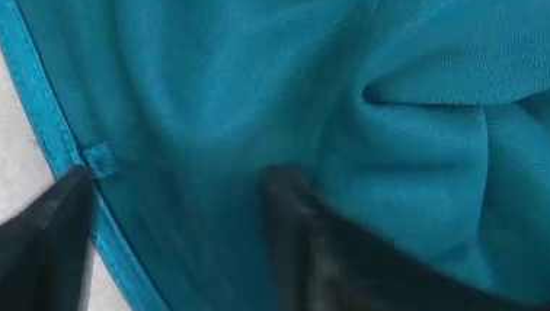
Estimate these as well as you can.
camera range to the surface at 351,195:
6 in.
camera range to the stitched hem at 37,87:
6 in.
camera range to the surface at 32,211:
4 in.
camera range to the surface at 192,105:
6 in.
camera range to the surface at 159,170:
6 in.
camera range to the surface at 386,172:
6 in.
